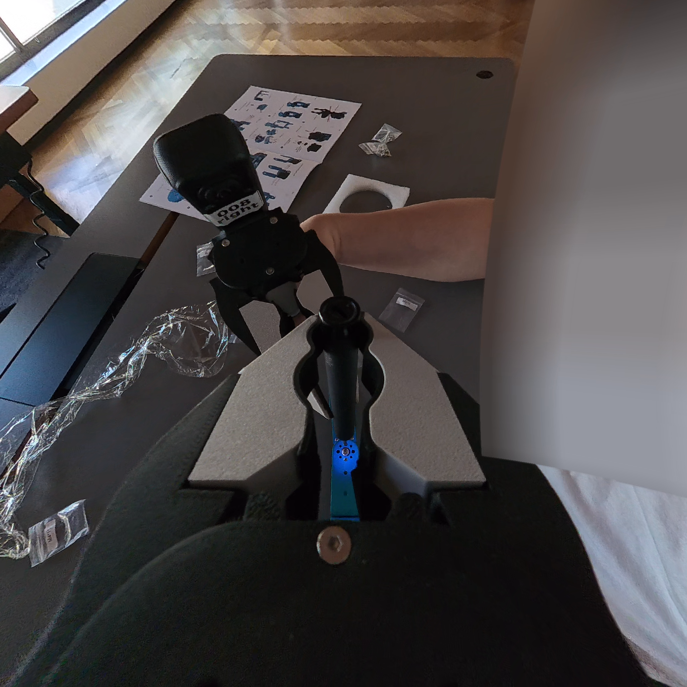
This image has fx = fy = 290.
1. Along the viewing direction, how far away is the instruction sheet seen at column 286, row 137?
approximately 591 millimetres
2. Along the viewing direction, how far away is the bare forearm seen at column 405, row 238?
approximately 311 millimetres
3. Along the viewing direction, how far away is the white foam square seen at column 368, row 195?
approximately 507 millimetres
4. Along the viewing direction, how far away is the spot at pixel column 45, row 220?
approximately 2056 millimetres
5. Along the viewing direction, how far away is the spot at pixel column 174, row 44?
approximately 3206 millimetres
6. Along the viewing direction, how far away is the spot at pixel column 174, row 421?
approximately 359 millimetres
